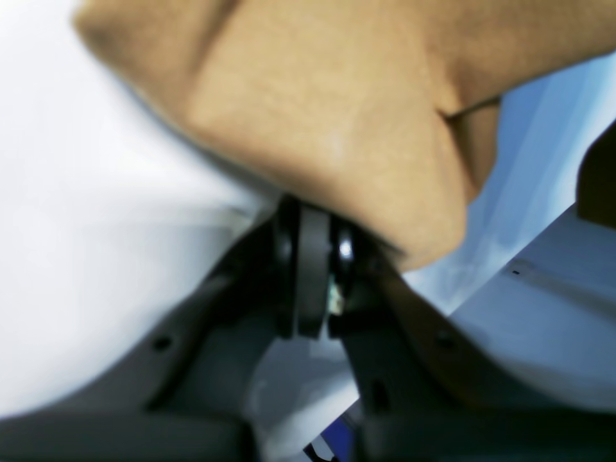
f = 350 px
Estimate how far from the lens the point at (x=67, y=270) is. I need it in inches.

3.9 inches.

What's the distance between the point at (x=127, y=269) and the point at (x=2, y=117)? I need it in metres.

0.050 metres.

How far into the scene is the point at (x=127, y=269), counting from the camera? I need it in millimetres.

108 millimetres.

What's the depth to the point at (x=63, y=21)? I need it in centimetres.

7.6 centimetres.

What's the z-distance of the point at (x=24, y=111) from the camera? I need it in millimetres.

79 millimetres.

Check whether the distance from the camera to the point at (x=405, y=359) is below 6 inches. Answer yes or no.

Yes.

